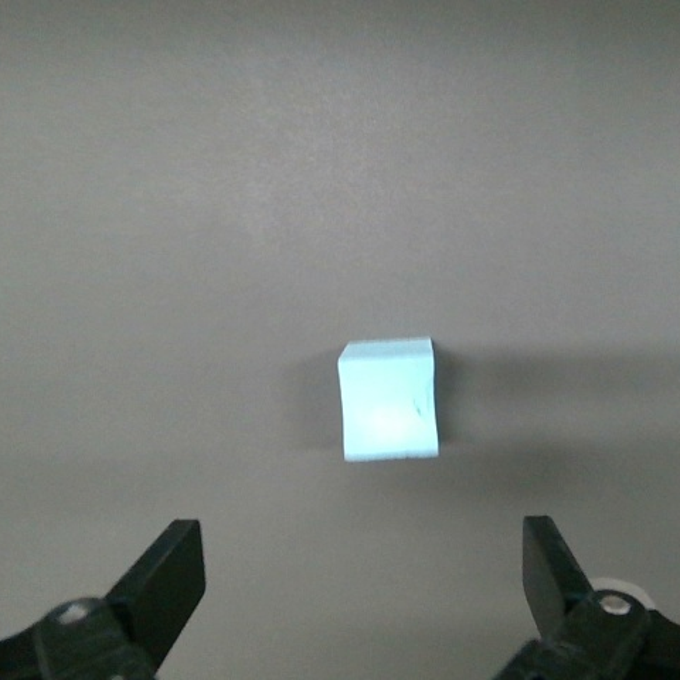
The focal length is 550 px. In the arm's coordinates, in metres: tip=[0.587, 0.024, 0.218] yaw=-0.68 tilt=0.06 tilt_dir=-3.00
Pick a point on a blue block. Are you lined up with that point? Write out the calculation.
Blue block: at (384, 374)
Going straight down, the gripper lands at: (393, 414)
Offset right in the picture ~ -0.005 m
Offset up in the picture ~ 0.025 m
Picture right, in the arm's axes = (cos(yaw), sin(yaw)) = (cos(-0.68), sin(-0.68)) = (0.778, -0.629)
Picture up, in the arm's axes = (-sin(yaw), cos(yaw)) = (0.629, 0.778)
Move = offset right * picture right + offset up * picture up = -0.005 * (0.778, -0.629) + 0.025 * (0.629, 0.778) = (0.012, 0.023) m
Target = tip + move = (0.587, 0.024) + (0.012, 0.023) = (0.599, 0.047) m
Distance to move = sqrt(0.012**2 + 0.023**2) = 0.026 m
Lined up (within 0.02 m)? 0.026 >= 0.02, so no
